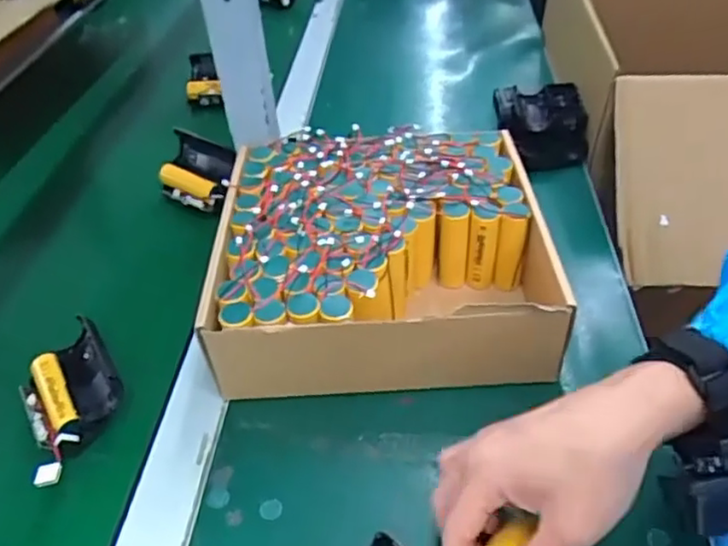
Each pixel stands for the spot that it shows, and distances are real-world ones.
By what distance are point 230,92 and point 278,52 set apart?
49.0 centimetres

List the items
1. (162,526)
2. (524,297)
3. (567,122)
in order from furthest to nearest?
1. (567,122)
2. (524,297)
3. (162,526)

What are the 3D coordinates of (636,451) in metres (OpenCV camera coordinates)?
(0.124, 0.081, 0.293)

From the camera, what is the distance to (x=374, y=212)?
0.49 metres

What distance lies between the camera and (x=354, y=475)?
40.7 cm

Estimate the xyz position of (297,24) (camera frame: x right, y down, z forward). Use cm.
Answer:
(-11.0, -41.0, 105.9)

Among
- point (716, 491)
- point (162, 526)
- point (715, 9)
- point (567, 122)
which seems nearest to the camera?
point (716, 491)

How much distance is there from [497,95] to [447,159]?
0.828ft

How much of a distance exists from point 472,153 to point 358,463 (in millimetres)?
273

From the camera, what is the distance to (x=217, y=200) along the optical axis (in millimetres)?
616

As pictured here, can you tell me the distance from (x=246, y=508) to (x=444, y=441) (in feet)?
0.44

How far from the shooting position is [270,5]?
1101 millimetres

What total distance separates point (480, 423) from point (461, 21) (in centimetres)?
72.8

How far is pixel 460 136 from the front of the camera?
57.1 cm

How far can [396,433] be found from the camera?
428mm

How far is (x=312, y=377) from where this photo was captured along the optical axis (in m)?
0.44

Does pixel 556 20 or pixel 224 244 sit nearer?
pixel 224 244

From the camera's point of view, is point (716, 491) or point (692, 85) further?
point (692, 85)

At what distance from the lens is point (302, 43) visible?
1.06 m

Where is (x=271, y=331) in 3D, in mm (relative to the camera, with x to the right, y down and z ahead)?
(-58, 37, 403)

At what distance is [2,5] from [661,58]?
100.1 centimetres

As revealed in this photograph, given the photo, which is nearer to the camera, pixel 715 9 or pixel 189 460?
pixel 189 460

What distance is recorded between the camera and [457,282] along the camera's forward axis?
1.726 ft
